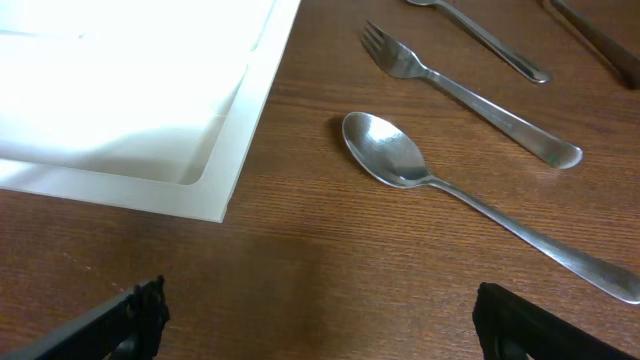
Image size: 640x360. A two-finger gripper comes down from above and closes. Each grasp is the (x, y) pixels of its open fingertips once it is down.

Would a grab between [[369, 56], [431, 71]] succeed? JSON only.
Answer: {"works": false, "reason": "slips"}

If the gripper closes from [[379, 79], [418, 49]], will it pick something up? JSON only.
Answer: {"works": true}

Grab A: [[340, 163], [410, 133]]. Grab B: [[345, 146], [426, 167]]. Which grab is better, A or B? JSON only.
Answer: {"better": "A", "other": "finger_hits_object"}

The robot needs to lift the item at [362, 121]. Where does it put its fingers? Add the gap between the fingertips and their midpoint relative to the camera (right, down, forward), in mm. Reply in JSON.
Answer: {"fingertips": [[361, 188], [404, 129]], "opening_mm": 60, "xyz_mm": [46, -15, 223]}

